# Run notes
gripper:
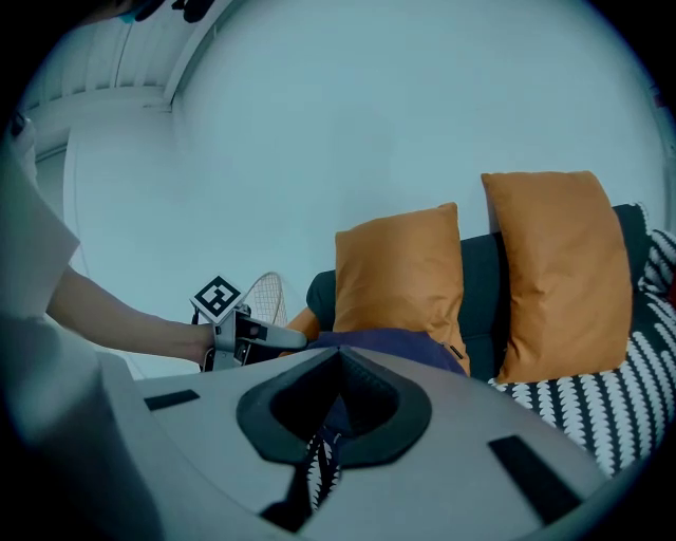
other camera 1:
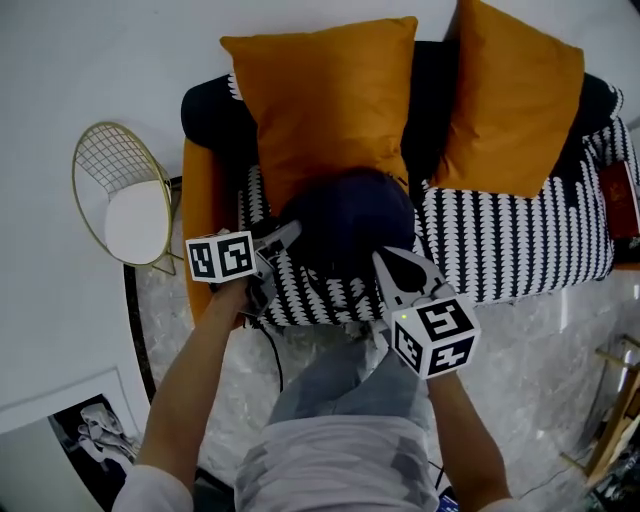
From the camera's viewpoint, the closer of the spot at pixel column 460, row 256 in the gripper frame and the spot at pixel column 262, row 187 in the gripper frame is the spot at pixel column 460, row 256 in the gripper frame.
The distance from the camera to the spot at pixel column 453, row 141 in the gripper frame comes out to 33.2 cm.
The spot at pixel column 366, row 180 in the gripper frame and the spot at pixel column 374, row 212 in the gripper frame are 10.7 cm apart.
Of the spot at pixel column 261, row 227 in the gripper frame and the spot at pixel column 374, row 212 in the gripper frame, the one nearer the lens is the spot at pixel column 374, row 212 in the gripper frame.
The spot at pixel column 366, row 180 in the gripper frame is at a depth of 49.6 cm.
